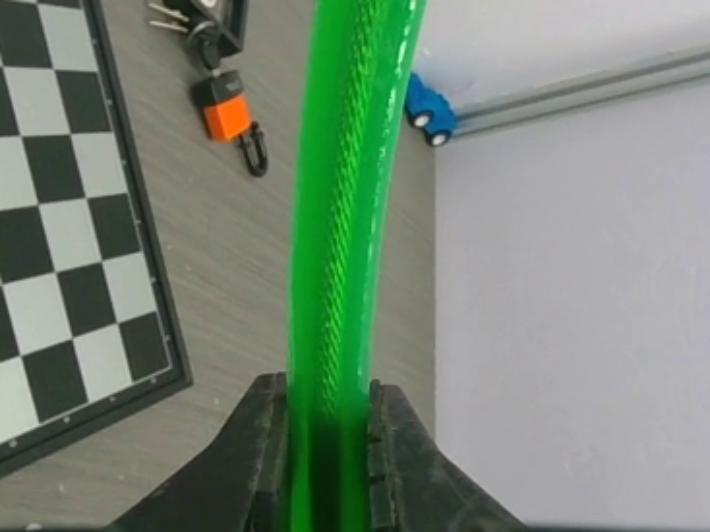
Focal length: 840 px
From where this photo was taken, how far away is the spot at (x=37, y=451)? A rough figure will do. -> Approx. 40 centimeters
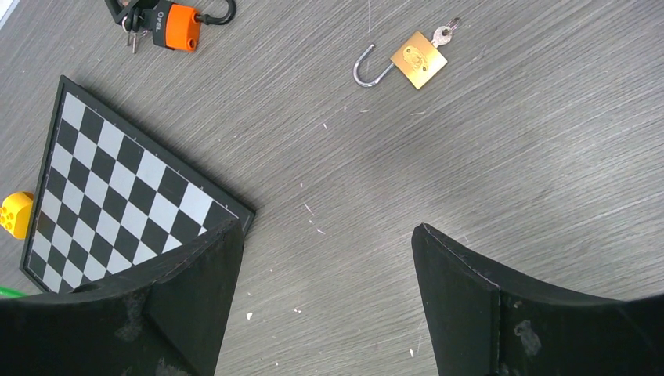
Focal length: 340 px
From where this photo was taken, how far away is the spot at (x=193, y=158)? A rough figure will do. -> Approx. 38 centimeters
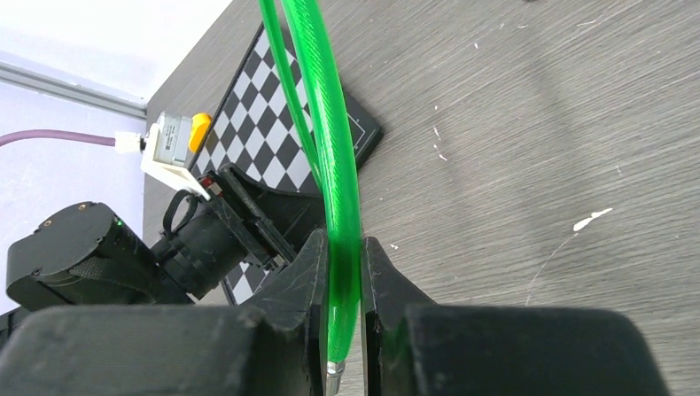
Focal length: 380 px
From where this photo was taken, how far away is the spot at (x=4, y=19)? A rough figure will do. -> Approx. 71 centimeters
